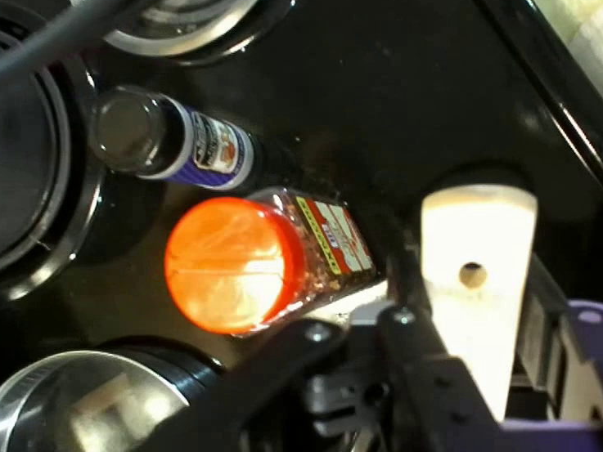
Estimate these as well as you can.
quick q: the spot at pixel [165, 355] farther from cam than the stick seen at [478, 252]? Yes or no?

yes

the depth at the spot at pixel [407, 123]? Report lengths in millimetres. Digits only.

379

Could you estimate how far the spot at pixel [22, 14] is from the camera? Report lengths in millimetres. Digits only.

470

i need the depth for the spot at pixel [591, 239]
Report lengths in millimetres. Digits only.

343

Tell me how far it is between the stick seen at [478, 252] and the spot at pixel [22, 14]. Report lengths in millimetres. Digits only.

441

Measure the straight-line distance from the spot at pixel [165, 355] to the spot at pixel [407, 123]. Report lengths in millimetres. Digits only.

234

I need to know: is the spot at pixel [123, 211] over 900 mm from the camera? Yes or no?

no

